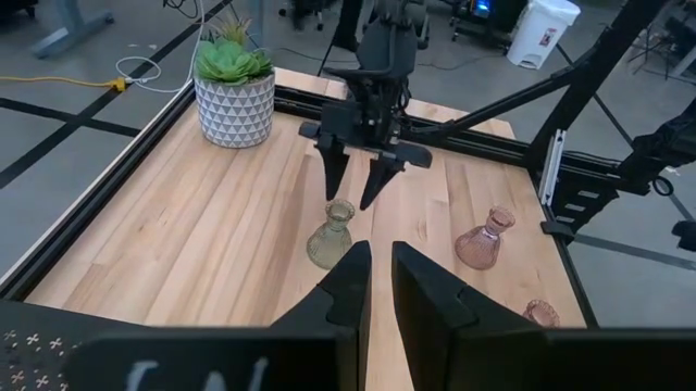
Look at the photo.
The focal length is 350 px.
In this photo, does pixel column 262, row 110 lie less than 100 cm from the point the shot was taken from? Yes or no?
=> Yes.
For this image, determine the depth of pixel column 282, row 155. Round it. Tell me briefly.
=> I'd say 65 cm.
Between pixel column 109, row 253 and pixel column 566, row 313, which is at greater depth? Tell me briefly.
=> Pixel column 566, row 313 is further away.
How much extra depth does pixel column 46, row 115 have over pixel column 496, row 262? Round it. Tell me briefly.
=> Roughly 124 cm.
